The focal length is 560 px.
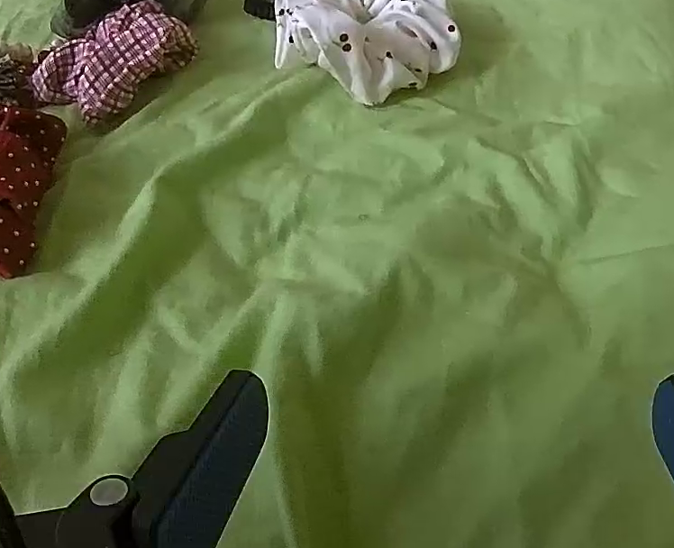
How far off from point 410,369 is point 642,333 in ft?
0.24

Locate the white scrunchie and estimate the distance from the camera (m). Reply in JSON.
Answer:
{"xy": [371, 38], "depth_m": 0.224}

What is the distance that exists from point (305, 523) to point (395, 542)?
24 mm

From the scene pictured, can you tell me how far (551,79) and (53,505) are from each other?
27.8cm

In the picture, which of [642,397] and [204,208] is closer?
[642,397]

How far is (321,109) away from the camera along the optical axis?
241mm

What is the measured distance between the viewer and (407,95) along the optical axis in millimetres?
246

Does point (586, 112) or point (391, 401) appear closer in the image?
point (391, 401)

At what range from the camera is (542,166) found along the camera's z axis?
0.22 metres

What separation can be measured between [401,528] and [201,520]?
0.229 feet

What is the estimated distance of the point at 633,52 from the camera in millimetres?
259

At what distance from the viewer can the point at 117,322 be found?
0.18 meters

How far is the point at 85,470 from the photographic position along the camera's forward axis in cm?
14.4

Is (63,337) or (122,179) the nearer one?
(63,337)

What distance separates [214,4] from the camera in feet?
1.02

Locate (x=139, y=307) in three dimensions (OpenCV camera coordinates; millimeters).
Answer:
(-68, 12, 182)

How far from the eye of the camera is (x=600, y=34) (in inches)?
10.61

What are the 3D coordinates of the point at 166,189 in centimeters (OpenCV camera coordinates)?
(-6.6, -3.1, 20.4)
